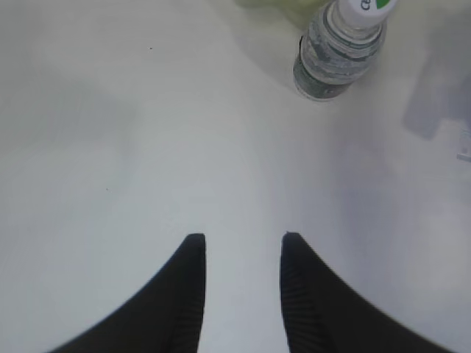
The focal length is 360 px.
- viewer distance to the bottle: 10 in
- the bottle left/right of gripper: right
